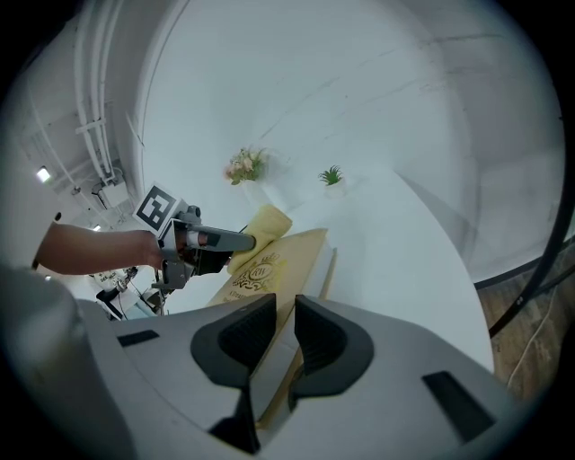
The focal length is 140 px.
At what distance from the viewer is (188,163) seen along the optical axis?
0.738 meters

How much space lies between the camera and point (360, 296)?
4.86 inches

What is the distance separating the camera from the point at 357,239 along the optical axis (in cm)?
20.1

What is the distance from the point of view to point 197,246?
0.592 ft

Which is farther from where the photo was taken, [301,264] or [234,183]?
[234,183]

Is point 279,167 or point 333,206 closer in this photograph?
point 333,206

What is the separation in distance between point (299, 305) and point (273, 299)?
0.022 m

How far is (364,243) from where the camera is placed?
0.601 ft

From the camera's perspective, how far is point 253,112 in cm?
41.2

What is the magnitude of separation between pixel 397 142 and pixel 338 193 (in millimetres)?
242

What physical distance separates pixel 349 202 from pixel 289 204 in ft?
0.998

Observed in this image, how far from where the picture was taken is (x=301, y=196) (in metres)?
0.537

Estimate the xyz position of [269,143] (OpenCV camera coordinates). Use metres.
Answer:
(-0.062, -0.319, 0.463)

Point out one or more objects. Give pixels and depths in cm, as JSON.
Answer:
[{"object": "cover", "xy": [270, 266], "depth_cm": 16.4}, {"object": "cloth", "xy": [264, 225], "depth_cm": 23.3}]

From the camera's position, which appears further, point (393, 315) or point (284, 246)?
point (284, 246)

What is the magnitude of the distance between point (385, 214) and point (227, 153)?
66.4 centimetres

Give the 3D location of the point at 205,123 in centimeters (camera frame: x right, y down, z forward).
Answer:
(-40.2, -51.7, 51.5)

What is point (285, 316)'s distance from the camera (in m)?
0.105
